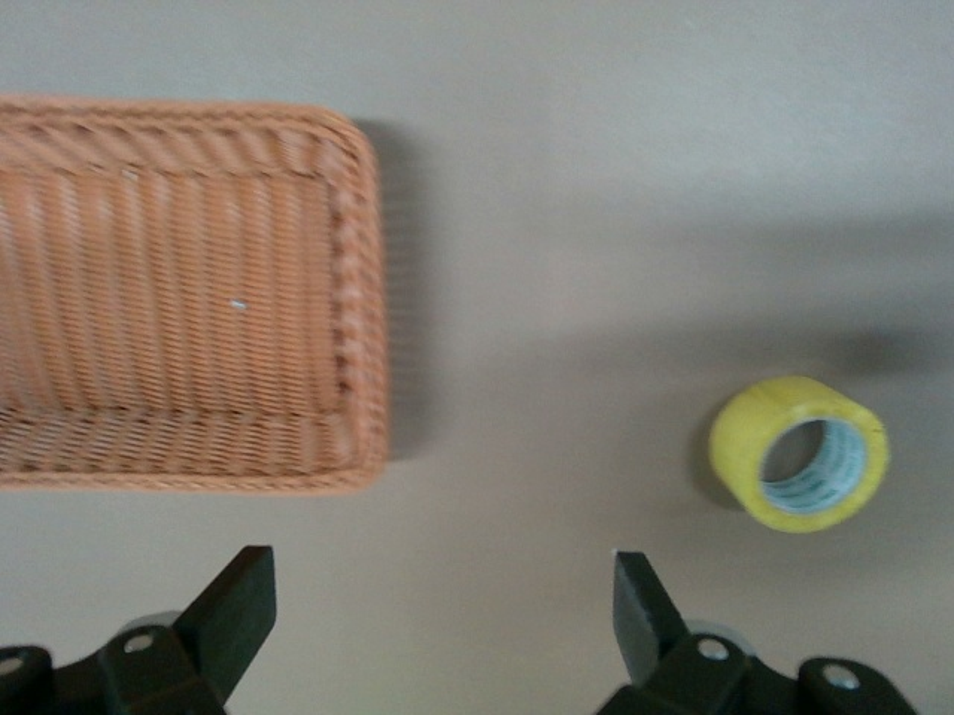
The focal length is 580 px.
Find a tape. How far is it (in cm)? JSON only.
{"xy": [744, 438], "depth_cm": 41.4}
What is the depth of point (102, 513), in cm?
46.1
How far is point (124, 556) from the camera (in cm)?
47.4
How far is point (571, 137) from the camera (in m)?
0.386
